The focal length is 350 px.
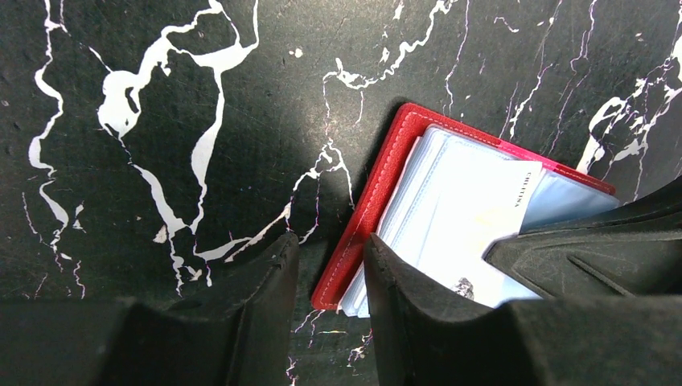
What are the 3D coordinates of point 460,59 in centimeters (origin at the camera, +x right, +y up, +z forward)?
(4.9, 5.3, 13.5)

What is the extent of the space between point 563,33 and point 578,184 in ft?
0.267

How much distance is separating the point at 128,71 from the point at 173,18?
21 millimetres

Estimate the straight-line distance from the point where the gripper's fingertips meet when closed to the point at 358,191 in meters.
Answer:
0.023

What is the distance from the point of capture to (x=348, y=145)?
0.138 meters

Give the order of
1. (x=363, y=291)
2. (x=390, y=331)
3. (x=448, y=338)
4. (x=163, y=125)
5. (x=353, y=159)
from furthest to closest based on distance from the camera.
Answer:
1. (x=363, y=291)
2. (x=353, y=159)
3. (x=163, y=125)
4. (x=390, y=331)
5. (x=448, y=338)

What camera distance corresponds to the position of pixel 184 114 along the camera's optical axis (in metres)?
0.113

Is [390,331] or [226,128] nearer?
[390,331]

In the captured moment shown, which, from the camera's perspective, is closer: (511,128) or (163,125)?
(163,125)

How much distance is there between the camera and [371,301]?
11.3cm

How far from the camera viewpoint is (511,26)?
13.6 centimetres

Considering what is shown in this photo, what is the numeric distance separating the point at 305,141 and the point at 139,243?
0.239 feet

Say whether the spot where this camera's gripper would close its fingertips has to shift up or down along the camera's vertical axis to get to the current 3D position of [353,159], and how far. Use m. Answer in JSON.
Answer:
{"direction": "up", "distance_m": 0.033}

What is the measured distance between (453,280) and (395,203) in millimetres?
59

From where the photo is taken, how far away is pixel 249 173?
0.426ft

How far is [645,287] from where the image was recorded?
6.20 inches

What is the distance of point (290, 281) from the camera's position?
0.401 ft

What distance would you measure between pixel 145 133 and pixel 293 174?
5.3 centimetres

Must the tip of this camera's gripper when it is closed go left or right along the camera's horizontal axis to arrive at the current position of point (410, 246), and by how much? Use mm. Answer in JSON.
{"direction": "right", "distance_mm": 36}

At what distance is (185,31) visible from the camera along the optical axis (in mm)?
103

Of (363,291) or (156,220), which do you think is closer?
(156,220)

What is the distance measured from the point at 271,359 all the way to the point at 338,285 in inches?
3.08

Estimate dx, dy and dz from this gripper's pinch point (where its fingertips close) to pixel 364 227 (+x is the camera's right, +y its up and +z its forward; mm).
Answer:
(15, 4, 3)

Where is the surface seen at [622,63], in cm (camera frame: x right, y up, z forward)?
(13.7, 6.3, 16.3)

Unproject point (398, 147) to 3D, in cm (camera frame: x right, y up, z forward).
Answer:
(2.6, 2.0, 14.0)

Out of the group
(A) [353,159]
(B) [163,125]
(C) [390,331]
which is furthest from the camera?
(A) [353,159]

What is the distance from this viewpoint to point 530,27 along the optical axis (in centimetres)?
13.9
